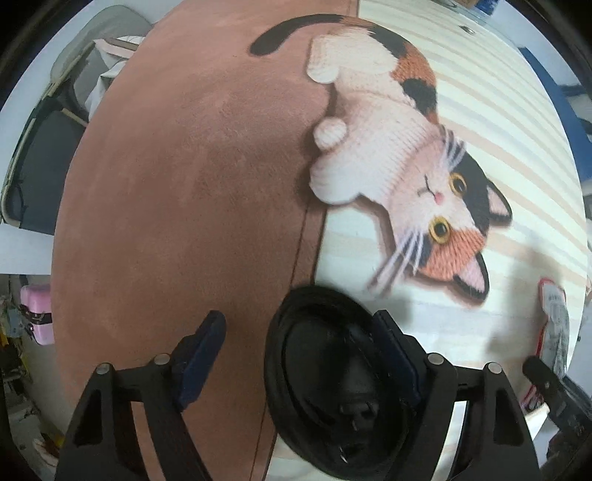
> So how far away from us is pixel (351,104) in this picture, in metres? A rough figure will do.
The camera is 0.11 m from pixel (351,104).
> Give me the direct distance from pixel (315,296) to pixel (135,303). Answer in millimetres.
It's about 112 mm.
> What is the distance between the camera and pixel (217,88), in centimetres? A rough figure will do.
Around 12 cm.
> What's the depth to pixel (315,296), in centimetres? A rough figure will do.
11 cm, roughly.
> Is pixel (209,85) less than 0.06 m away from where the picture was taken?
Nope.
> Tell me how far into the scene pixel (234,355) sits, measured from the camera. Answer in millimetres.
It's about 108 mm away.
